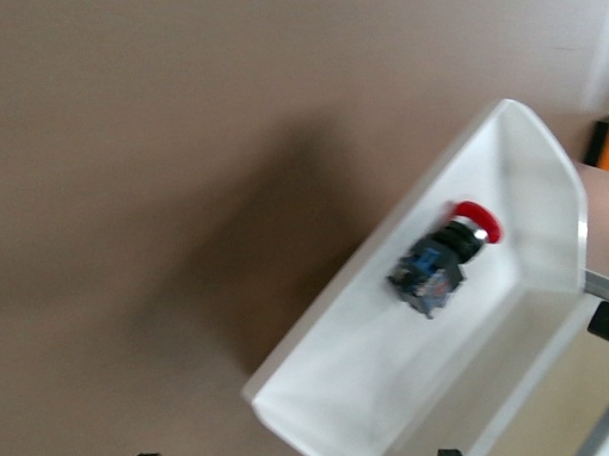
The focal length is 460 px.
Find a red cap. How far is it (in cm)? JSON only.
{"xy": [467, 209], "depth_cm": 32.3}
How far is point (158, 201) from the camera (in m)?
0.33
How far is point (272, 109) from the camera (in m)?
0.36
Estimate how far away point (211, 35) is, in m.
0.30
